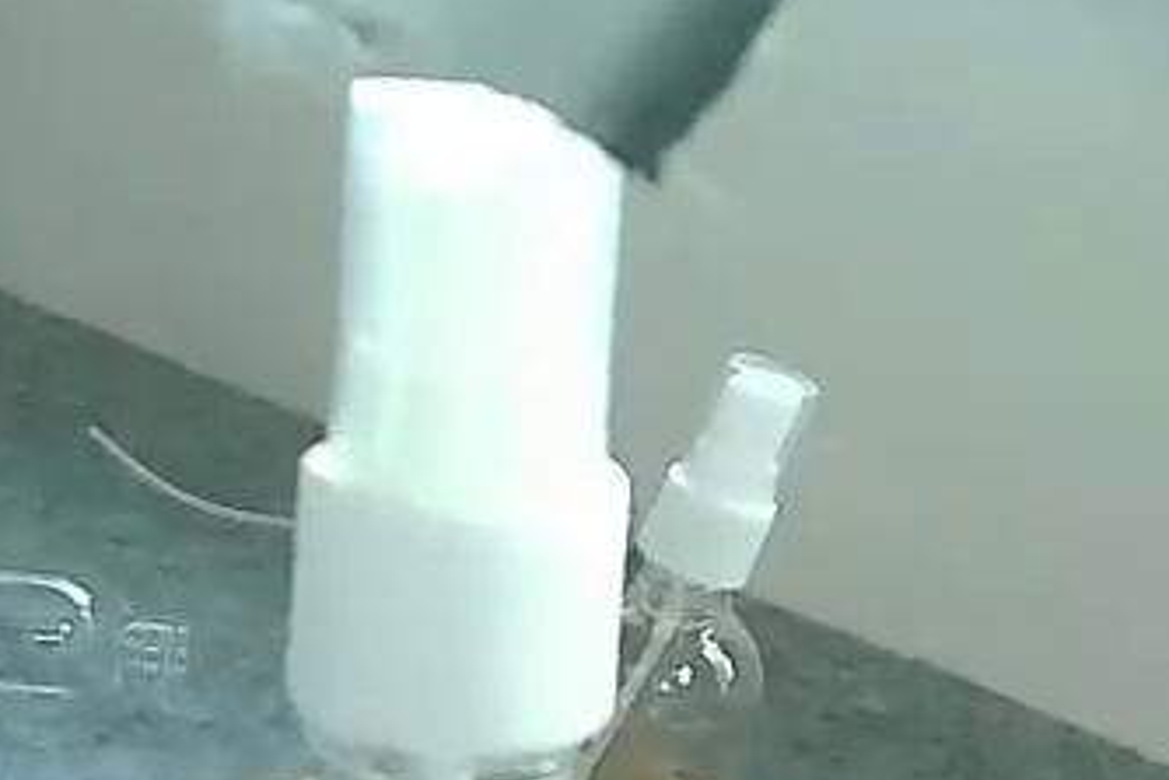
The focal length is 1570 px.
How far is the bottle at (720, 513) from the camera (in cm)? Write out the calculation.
True span ≈ 8.6 cm
Edges: (671, 768), (751, 356)
Apparent span = sqrt((751 - 671)^2 + (768 - 356)^2) = 420 px
Distance from the camera = focal length * true span / apparent span = 1570 * 8.6 / 420 = 32.1 cm
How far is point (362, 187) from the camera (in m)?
0.086
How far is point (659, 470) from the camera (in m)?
0.526
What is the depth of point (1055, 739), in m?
0.478
